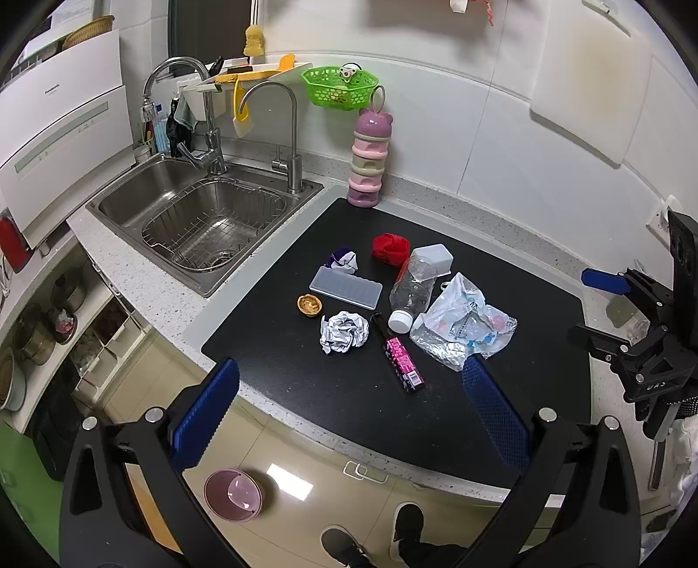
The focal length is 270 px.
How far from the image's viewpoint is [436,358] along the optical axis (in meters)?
0.363

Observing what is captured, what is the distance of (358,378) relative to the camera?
337 millimetres

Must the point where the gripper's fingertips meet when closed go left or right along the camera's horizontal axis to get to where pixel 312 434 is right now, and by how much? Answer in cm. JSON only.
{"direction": "left", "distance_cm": 4.3}

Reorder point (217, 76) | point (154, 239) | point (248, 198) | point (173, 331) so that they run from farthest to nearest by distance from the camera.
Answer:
point (248, 198) > point (154, 239) > point (217, 76) > point (173, 331)

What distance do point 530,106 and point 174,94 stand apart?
3.521ft

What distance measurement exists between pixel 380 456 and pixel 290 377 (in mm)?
154

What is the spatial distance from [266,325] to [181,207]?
1.620 feet

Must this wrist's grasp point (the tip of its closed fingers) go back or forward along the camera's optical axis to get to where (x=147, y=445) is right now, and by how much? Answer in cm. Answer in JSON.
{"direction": "back", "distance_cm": 8.2}

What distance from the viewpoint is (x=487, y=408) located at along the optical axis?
0.083 metres

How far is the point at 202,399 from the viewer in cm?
7.6

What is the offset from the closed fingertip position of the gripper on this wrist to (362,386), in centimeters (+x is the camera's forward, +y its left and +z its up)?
(20.0, -1.8, -9.9)

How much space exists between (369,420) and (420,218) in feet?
1.472

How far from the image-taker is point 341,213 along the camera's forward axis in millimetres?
568

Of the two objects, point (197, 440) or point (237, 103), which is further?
point (237, 103)

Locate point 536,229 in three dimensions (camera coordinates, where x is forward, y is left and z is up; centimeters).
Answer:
(51.1, -44.4, 12.5)

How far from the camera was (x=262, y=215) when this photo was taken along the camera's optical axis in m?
0.663

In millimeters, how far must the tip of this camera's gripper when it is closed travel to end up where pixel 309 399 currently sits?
218

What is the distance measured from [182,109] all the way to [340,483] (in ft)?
4.802

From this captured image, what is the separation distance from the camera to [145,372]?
1034mm

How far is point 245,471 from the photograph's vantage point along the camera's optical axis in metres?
0.840

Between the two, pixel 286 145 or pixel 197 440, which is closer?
pixel 197 440

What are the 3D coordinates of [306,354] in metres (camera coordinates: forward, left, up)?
(0.353, 0.057, -0.097)

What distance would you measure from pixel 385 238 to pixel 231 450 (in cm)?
105.3

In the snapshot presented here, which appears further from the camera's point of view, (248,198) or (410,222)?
(248,198)

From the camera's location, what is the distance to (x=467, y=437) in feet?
0.941

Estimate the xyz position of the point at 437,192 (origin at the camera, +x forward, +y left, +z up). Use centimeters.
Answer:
(57.2, -20.5, 20.7)

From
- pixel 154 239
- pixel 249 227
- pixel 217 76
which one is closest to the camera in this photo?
pixel 217 76
